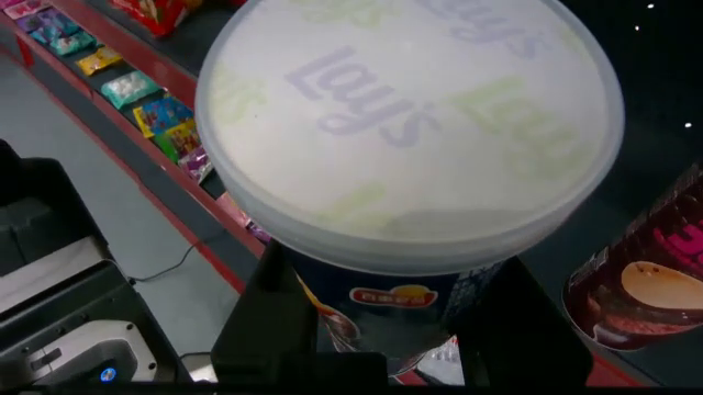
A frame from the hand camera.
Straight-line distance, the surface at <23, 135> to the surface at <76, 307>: 1672 millimetres.
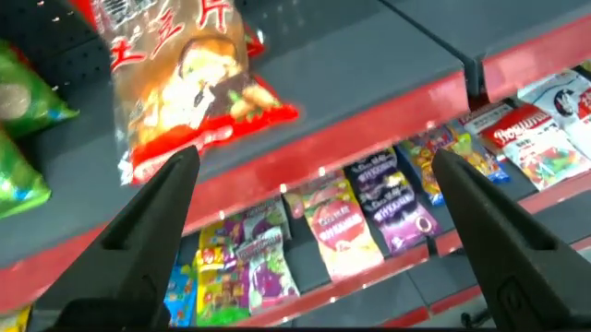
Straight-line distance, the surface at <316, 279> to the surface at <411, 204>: 249 millimetres.
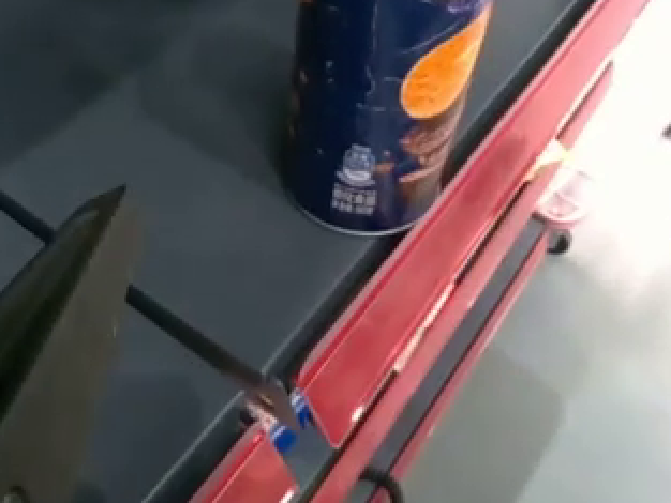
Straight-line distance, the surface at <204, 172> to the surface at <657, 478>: 1209 millimetres.
